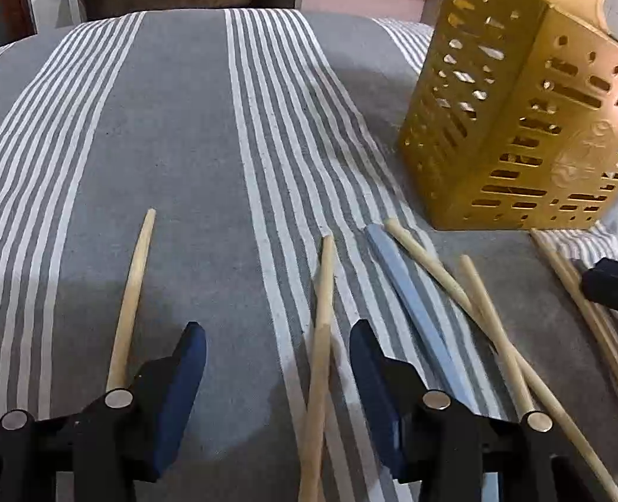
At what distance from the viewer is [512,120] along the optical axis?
132 mm

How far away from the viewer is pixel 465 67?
14.7cm

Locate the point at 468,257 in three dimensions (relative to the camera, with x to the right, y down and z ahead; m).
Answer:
(0.084, 0.004, 0.179)

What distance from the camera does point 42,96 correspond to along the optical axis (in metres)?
0.209

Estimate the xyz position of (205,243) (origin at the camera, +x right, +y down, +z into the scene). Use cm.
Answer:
(-4.6, -0.4, 15.8)

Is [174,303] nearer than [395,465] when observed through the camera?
No

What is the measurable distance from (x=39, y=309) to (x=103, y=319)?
0.032 meters

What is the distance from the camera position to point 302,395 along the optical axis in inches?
4.95

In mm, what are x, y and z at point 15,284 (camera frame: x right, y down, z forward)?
(-132, 17, 125)

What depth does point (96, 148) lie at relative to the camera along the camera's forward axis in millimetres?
183

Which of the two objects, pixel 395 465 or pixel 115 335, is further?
pixel 115 335

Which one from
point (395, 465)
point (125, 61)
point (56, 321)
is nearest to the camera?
point (395, 465)

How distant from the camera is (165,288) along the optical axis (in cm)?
14.1

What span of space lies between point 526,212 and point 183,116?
218 mm

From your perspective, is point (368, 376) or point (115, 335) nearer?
point (368, 376)

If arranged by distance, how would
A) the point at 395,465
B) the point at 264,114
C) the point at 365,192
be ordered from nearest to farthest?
the point at 395,465
the point at 365,192
the point at 264,114

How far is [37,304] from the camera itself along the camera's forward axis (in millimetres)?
123

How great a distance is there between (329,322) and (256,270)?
3.8cm

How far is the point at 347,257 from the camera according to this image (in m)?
0.166

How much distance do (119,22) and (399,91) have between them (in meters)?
0.304

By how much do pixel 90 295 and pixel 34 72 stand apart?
258 mm

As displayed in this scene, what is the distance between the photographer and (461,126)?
160 millimetres
